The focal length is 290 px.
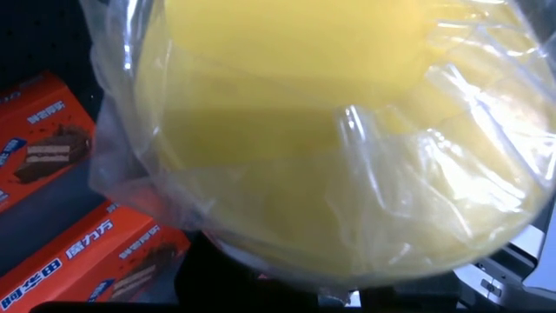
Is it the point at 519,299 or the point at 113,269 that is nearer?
the point at 113,269

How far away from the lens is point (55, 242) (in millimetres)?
200

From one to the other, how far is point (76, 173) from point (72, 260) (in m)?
0.189

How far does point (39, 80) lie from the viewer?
0.289m

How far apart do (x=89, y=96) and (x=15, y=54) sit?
0.281 ft

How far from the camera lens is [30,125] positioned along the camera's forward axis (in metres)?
0.283

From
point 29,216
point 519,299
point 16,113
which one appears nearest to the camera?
point 16,113

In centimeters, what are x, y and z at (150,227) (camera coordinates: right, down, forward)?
(-10.0, 5.3, 22.2)

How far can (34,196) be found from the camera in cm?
32.4

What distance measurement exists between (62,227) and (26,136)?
104 mm

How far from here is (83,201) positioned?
33.1cm

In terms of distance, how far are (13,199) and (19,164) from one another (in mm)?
48

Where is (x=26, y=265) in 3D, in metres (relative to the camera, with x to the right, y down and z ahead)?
(-0.169, 0.071, 0.189)

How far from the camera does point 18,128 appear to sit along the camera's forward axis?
276 millimetres

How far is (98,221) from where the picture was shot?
20.9 cm

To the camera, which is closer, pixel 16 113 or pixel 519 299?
pixel 16 113

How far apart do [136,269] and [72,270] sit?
0.055 meters

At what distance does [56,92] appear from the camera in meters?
0.286

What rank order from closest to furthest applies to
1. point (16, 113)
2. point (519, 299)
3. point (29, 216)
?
point (16, 113) → point (29, 216) → point (519, 299)

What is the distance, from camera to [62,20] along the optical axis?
0.957ft

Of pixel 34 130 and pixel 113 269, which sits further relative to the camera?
pixel 34 130

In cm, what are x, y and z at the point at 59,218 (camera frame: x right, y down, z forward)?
(-24.7, 6.7, 31.8)
